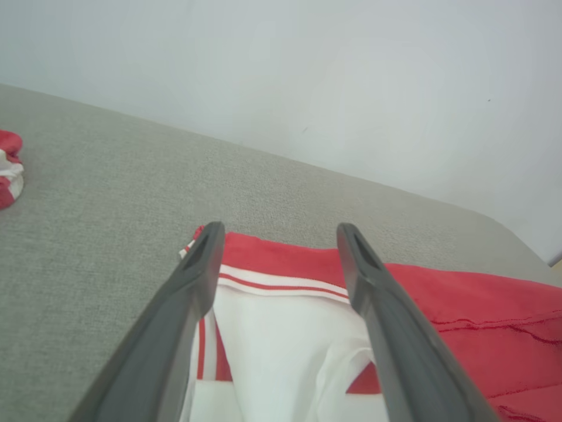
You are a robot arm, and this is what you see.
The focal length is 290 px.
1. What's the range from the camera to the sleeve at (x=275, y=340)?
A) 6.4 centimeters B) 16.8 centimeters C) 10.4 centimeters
B)
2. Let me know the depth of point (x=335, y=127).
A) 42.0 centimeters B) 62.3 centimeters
B)
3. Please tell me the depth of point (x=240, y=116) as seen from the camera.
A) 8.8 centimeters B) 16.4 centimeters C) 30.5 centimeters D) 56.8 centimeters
D)
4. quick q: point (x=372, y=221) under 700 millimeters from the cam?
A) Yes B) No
A)
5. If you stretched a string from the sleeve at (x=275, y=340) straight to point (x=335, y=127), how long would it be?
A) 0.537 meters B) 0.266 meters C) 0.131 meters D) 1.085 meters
A)
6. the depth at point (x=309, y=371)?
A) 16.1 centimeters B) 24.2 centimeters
A)
